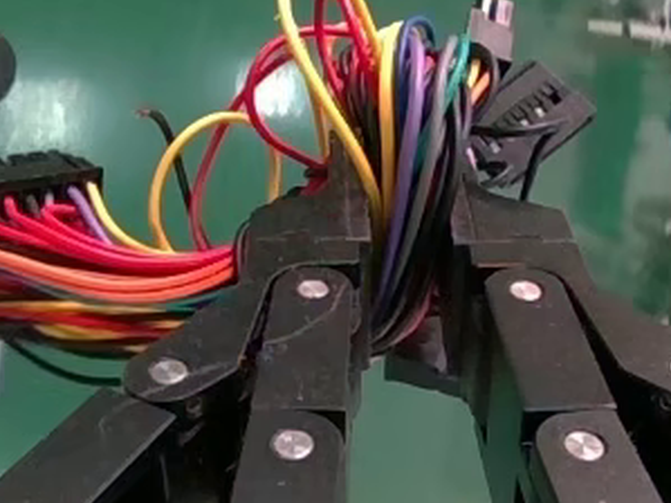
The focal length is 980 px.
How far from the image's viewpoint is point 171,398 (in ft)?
0.324

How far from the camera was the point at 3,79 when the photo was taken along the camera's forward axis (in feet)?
1.144

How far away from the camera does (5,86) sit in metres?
0.351

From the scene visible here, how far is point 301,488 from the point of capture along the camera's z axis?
0.086 meters
